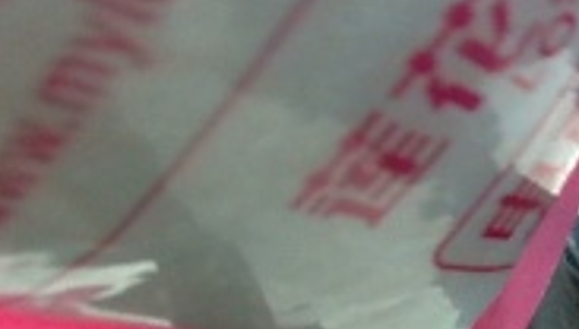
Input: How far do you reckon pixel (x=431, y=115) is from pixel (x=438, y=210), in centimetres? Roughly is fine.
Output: 1cm
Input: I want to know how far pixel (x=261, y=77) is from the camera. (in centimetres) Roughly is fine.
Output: 5cm
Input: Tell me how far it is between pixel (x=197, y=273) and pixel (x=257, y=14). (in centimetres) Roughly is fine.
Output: 2cm
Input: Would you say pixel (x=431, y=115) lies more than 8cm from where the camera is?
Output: No
